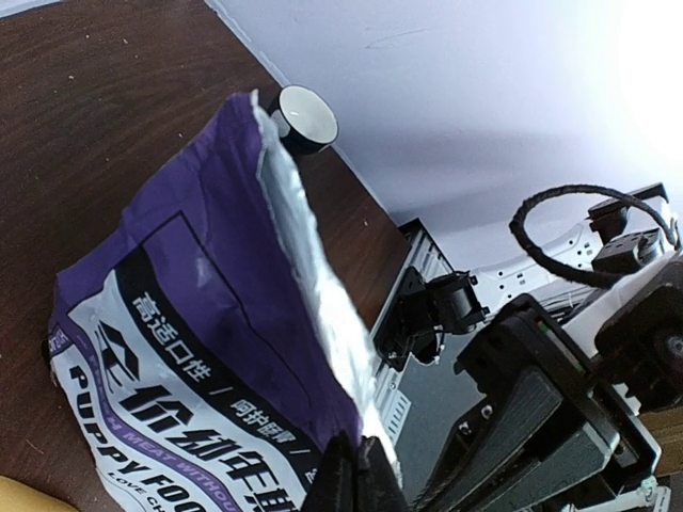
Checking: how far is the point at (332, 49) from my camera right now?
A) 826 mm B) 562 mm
B
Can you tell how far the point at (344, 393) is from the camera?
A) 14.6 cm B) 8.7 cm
B
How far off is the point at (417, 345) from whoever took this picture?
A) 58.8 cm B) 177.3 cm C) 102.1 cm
A
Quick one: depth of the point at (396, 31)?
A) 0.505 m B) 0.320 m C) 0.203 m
A
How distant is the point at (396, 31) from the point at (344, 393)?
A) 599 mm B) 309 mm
A
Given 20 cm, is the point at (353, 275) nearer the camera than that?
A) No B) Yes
A
